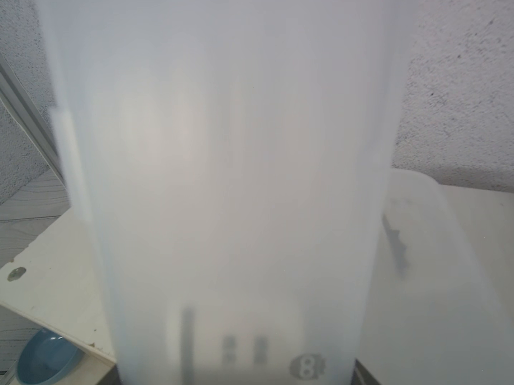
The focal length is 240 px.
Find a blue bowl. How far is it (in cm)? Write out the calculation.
Location: (50, 356)
Edges: (24, 347), (63, 376)
Span in the image = √((63 - 24)² + (376 - 347)²) = 49 px
Actual span ≈ 9.4 cm
Depth = focal length · actual span / span in the image = 240 · 9.4 / 49 = 46.0 cm
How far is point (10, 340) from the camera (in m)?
0.501
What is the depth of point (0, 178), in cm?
46.3
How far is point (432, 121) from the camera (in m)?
0.281
